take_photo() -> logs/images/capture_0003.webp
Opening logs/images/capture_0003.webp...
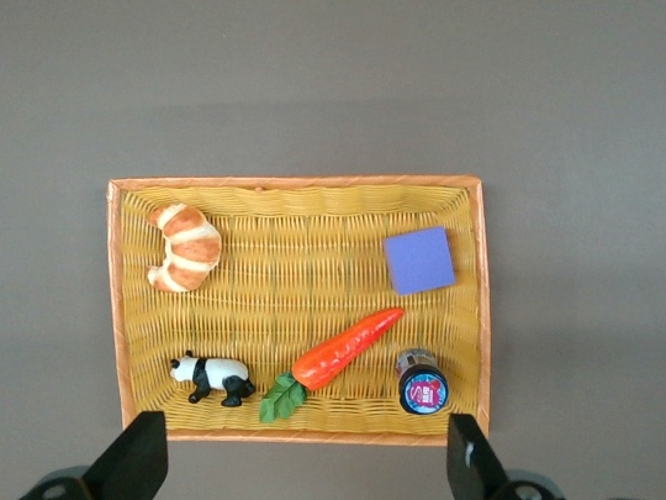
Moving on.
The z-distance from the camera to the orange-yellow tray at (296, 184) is 49.9 centimeters.
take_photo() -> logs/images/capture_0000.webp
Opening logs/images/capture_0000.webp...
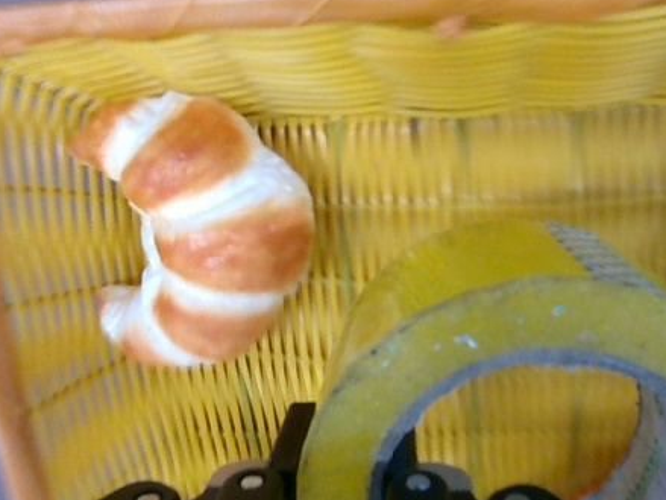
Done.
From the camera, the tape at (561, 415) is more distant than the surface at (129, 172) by 4.3 centimeters.
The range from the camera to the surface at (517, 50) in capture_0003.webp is 54.5 centimeters.
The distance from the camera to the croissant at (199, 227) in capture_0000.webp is 19.0 centimeters.
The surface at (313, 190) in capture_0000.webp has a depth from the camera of 23.0 centimeters.
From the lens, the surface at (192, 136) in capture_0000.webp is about 19.0 centimeters away.
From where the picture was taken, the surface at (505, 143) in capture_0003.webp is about 54.9 centimeters away.
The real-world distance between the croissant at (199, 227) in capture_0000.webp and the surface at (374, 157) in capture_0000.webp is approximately 7.2 centimeters.
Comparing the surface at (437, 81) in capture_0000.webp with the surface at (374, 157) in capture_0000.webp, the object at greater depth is the surface at (374, 157) in capture_0000.webp.
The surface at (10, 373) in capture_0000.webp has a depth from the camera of 21.0 centimeters.
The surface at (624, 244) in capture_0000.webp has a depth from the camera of 21.4 centimeters.
